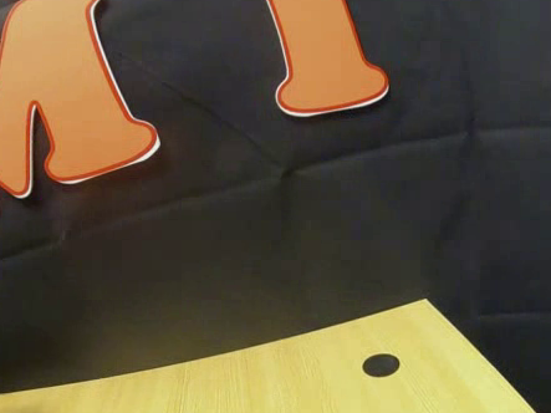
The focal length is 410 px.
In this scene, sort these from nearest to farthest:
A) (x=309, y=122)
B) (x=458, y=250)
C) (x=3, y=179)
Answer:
1. (x=3, y=179)
2. (x=309, y=122)
3. (x=458, y=250)

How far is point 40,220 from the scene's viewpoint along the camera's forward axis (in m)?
0.52

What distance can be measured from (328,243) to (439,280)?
0.886ft

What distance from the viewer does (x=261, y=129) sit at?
1.923ft

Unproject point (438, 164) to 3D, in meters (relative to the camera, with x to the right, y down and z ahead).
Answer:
(0.293, -0.094, 0.676)

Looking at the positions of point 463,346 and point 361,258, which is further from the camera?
point 361,258

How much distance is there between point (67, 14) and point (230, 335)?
0.65 meters

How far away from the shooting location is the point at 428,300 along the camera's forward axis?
74.5cm

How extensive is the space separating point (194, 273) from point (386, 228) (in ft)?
1.11

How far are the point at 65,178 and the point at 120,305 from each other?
0.25 metres

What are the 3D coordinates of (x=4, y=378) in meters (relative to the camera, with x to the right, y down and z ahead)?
(-0.516, 0.360, 0.567)

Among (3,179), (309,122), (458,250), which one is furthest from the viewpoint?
(458,250)

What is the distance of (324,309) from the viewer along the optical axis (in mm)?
690

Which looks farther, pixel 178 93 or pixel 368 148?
pixel 368 148

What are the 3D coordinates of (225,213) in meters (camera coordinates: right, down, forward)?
(-0.074, 0.011, 0.600)

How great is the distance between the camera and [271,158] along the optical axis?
600mm

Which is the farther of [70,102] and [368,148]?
[368,148]

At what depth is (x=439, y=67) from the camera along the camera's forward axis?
643 mm

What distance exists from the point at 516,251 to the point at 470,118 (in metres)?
0.33

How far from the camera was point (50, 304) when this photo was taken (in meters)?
0.56

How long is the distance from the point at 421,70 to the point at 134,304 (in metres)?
0.67

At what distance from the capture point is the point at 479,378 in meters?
0.46

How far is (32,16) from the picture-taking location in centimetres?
43.8
